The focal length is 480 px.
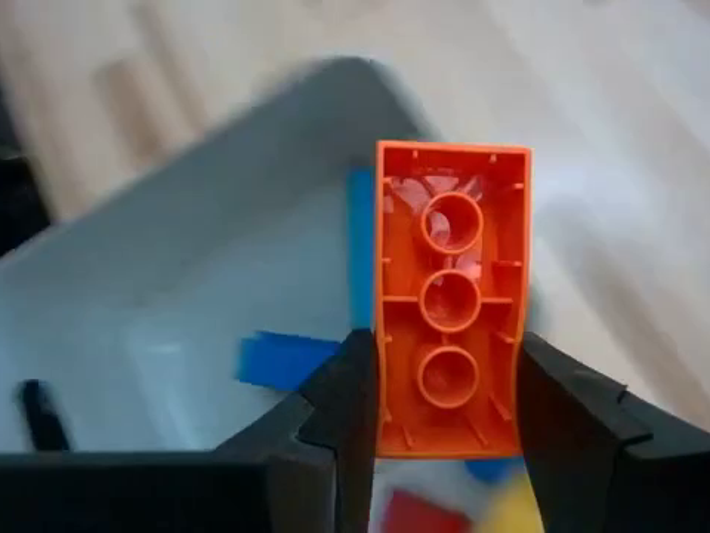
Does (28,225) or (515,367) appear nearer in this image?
(515,367)

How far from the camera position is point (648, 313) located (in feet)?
0.675

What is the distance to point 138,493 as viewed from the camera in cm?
3.8

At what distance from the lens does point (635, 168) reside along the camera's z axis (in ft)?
0.719

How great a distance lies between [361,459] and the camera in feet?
0.272

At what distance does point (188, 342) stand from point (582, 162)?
22.0cm

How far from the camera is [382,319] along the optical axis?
0.096 metres

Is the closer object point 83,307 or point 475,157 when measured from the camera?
point 475,157

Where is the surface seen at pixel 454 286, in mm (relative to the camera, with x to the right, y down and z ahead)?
(21, 4, 97)

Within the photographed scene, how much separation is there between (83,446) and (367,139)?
0.179 m

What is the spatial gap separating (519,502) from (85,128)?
32.2cm

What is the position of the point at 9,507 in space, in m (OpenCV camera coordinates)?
(-0.026, 0.018, 0.039)

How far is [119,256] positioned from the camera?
0.227 meters

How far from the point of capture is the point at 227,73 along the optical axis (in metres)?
0.293

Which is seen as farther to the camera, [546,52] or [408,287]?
[546,52]

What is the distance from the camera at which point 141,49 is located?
313 mm

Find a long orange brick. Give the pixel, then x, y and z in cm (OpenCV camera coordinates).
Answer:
(450, 296), at (2.0, 0.6, 9.8)

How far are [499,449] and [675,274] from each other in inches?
6.51
